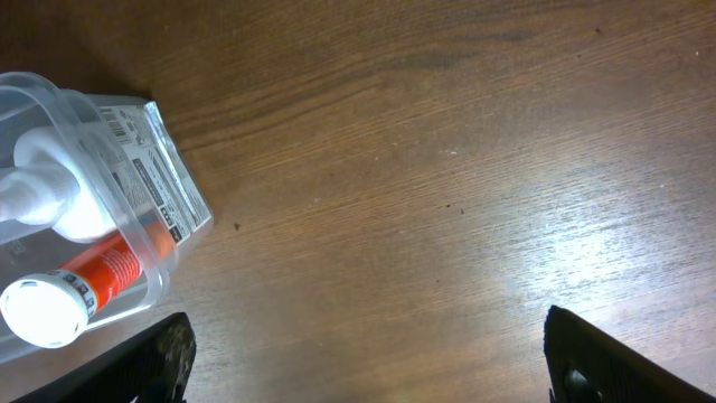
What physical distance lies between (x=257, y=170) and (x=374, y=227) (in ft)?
0.326

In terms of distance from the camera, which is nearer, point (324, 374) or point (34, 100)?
point (34, 100)

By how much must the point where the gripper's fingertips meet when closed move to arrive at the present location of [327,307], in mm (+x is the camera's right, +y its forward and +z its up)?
(-23, 213, -56)

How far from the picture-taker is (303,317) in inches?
12.28

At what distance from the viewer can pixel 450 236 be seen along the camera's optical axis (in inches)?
11.16

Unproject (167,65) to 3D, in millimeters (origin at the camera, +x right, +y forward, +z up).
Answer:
(-134, 257, 96)

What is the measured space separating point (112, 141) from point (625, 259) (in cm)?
36.3

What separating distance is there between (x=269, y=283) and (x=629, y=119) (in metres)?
0.297

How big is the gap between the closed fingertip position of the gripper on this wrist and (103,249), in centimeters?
16.1

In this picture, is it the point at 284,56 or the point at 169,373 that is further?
the point at 284,56

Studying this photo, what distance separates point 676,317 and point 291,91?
35.4 centimetres

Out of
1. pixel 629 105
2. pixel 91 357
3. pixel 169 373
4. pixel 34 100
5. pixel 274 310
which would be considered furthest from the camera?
pixel 91 357

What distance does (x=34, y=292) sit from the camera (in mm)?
151

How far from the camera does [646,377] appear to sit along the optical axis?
0.062 m

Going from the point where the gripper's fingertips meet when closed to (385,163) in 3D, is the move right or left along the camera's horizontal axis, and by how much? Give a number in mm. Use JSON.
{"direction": "right", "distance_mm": 23}

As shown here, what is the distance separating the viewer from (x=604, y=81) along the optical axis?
0.802ft

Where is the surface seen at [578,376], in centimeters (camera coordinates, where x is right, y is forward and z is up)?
(5.0, 8.0, -3.9)

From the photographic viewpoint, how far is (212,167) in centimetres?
27.7

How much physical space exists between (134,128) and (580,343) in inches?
9.78

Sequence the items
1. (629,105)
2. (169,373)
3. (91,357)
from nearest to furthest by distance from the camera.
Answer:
1. (169,373)
2. (629,105)
3. (91,357)

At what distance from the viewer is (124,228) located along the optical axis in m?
0.187

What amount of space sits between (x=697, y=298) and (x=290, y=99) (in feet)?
1.161

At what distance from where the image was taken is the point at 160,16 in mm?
248

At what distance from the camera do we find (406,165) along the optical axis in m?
0.269

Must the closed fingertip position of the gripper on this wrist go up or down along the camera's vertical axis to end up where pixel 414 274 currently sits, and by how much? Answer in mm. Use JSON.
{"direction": "down", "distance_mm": 26}

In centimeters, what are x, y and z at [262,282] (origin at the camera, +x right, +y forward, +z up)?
(-7.7, 30.4, -6.9)
